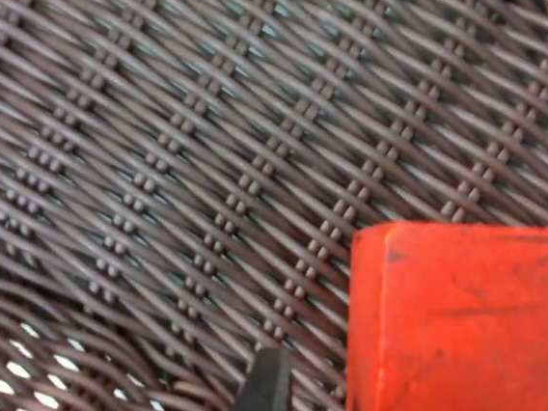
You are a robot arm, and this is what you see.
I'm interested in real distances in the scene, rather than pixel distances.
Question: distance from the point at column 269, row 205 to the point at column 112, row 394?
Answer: 6.7 cm

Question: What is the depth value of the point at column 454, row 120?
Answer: 16.2 cm

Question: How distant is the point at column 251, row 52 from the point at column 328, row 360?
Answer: 8.7 cm

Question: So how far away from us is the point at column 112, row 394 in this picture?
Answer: 16.0 cm

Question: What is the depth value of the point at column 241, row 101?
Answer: 16.3 cm

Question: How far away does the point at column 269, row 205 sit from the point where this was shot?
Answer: 16.2 cm

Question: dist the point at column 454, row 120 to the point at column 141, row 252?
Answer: 9.3 cm

